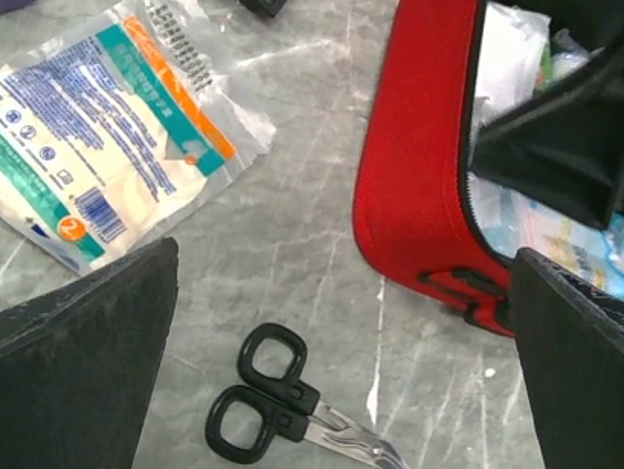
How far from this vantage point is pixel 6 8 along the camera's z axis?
251 mm

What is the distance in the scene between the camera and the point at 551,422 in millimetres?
115

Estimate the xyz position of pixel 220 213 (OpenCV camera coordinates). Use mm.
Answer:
(-43, -11, 292)

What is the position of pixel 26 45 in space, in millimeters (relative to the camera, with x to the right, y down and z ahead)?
(-121, -81, 258)

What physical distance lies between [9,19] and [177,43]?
0.07 meters

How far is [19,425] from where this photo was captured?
0.09m

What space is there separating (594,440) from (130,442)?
0.294 ft

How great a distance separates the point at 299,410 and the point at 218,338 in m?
0.05

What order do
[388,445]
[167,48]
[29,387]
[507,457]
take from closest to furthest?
1. [29,387]
2. [167,48]
3. [388,445]
4. [507,457]

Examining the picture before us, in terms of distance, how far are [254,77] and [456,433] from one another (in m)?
0.23

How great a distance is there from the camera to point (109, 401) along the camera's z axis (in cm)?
11.7

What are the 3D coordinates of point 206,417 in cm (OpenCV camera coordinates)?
(-4.6, 8.0, 27.6)

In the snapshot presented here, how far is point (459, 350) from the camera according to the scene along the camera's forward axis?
0.35 meters

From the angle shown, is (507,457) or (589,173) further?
(507,457)

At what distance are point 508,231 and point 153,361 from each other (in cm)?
26.9

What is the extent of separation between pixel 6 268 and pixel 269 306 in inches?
4.48

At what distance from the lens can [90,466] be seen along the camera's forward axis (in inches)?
4.37

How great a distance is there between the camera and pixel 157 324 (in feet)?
0.47

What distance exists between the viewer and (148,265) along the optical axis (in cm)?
13.5

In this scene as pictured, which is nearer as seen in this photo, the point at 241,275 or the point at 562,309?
the point at 562,309

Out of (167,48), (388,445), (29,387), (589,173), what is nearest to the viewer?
(29,387)

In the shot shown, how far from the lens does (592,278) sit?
1.211 ft

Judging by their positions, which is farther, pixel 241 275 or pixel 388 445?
pixel 388 445
